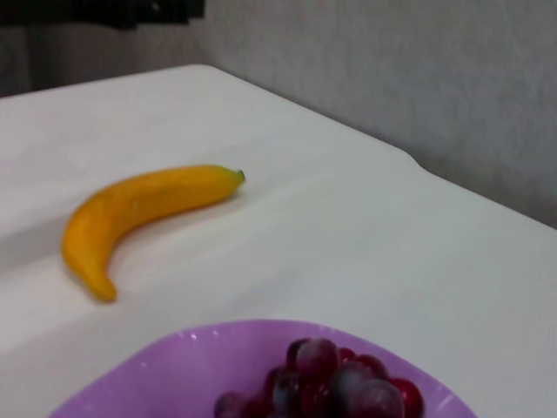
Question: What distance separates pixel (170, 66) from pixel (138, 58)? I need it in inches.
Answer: 4.4 inches

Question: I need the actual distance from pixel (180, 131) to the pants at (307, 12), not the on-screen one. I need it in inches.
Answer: not visible

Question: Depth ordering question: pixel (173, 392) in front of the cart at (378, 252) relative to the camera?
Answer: no cart in view

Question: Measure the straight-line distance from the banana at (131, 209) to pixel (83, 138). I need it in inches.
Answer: 8.3 inches

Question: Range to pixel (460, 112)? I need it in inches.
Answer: 23.0 inches

